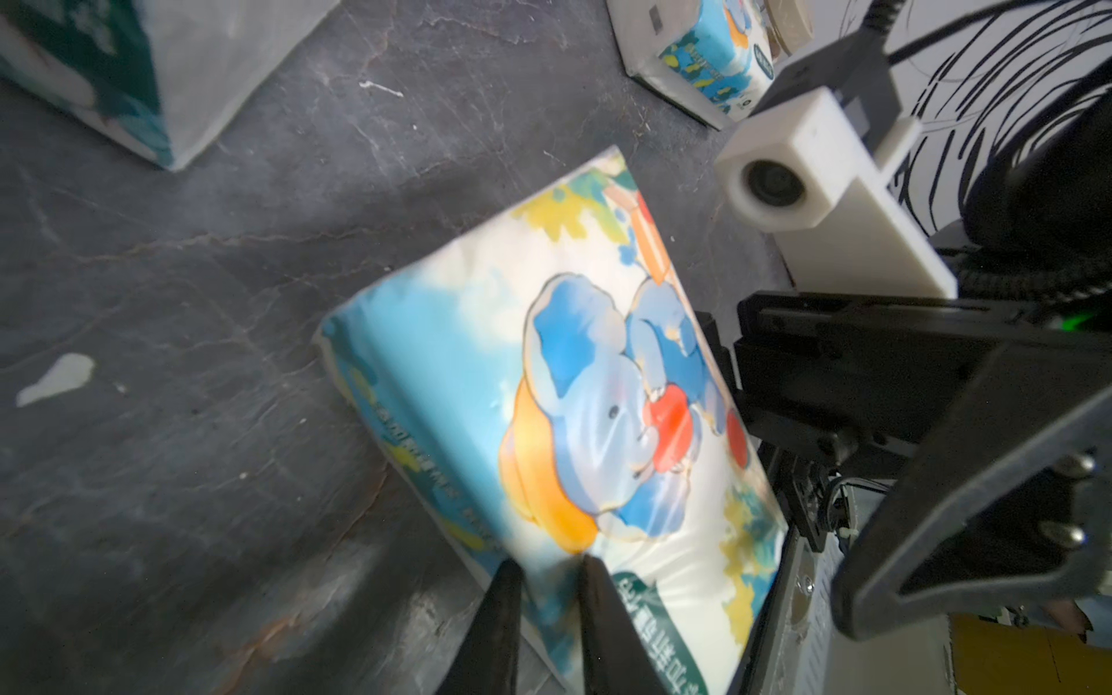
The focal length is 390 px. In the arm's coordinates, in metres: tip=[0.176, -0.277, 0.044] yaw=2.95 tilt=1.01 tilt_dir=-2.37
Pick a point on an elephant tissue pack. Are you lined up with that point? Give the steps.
Elephant tissue pack: at (519, 363)
Going straight down, the gripper lands at: (552, 571)
Gap right in the picture: about -0.022 m
Gap up in the picture: about 0.042 m
Picture right, in the arm's axes = (cos(yaw), sin(yaw)) = (cos(2.95), sin(2.95)) = (-0.982, 0.190)
Picture up, in the arm's axes = (-sin(yaw), cos(yaw)) = (-0.190, -0.982)
Move = gap right * picture right + gap up * picture up = -0.022 * (-0.982, 0.190) + 0.042 * (-0.190, -0.982) = (0.014, -0.045) m
Target = tip + move = (0.176, -0.277) + (0.014, -0.045) = (0.190, -0.322) m
Distance to move = sqrt(0.014^2 + (-0.045)^2) = 0.047 m
Lined up (within 0.02 m)? 0.047 >= 0.02, so no
